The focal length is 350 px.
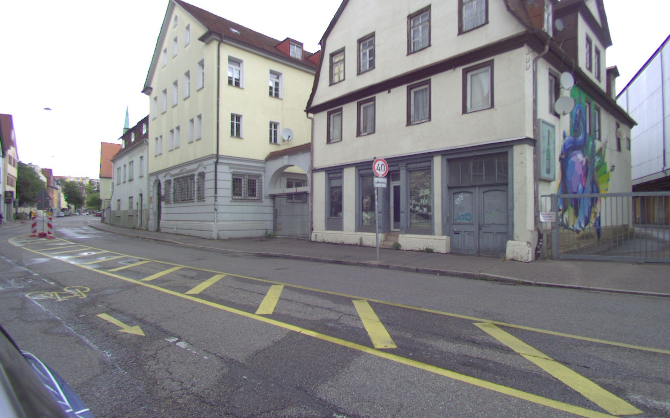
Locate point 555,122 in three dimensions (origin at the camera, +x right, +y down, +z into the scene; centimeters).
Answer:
(786, -290, 1214)

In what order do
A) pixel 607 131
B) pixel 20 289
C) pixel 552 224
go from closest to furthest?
pixel 20 289 → pixel 552 224 → pixel 607 131

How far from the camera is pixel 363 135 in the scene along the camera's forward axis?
15409 mm

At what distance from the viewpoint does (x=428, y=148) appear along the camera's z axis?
12928 millimetres

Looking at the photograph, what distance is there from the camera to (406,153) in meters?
13.6

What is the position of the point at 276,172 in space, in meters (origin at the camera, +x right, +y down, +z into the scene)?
(-3.12, -2.02, 20.41)

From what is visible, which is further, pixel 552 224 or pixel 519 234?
pixel 552 224

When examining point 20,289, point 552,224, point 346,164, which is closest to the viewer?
point 20,289

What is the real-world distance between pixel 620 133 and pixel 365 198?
14.5 meters

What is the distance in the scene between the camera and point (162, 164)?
81.6 ft

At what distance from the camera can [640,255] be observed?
1138 cm

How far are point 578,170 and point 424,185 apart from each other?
246 inches

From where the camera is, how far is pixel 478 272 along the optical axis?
882 centimetres

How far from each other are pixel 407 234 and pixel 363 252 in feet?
6.10

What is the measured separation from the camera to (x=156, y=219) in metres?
26.9

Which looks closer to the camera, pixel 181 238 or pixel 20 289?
pixel 20 289

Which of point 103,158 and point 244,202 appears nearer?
point 244,202

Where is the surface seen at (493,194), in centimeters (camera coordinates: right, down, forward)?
(538, -43, 1143)

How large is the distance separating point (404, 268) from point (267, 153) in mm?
13601

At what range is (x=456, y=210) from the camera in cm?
1240

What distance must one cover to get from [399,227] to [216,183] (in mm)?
10397

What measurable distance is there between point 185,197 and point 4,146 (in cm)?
4010

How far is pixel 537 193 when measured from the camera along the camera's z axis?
35.3 ft
